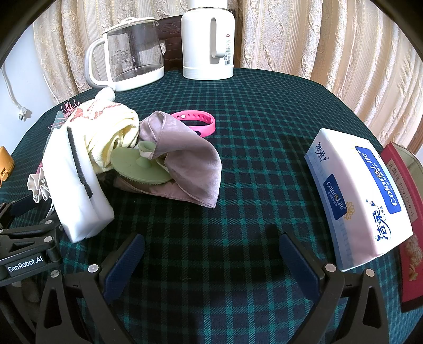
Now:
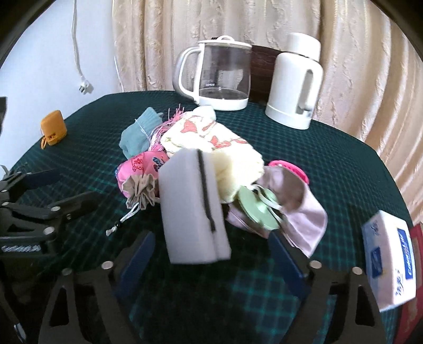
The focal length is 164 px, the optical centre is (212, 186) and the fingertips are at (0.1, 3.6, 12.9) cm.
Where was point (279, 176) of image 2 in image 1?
[157, 123]
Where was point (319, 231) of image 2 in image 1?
[214, 168]
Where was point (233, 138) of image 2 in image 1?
[105, 106]
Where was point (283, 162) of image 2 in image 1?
[186, 112]
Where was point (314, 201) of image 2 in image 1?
[196, 136]
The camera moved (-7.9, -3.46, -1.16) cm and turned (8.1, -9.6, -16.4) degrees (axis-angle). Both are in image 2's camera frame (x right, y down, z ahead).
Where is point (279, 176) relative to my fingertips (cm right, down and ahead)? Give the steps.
Match in image 1: (157, 123)
Lens distortion: too large to triangulate
Depth by eye ≈ 15.5 cm
Right of the camera ≈ 6.7 cm
Down from the camera ≈ -1.1 cm
Offset = (right, down, depth) − fingertips = (6.7, -1.1, 15.5) − (0.1, 3.6, 12.9) = (6.6, -4.7, 2.6) cm
Between the fingers? no
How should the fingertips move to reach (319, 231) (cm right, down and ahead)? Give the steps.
Match in image 1: (214, 168)
Lens distortion: too large to triangulate
Depth by eye ≈ 12.5 cm
Right of the camera ≈ 10.0 cm
Down from the camera ≈ 4.1 cm
Offset = (right, down, depth) − fingertips = (10.0, 4.1, 12.5) − (0.1, 3.6, 12.9) = (9.9, 0.5, -0.4) cm
Between the fingers? no
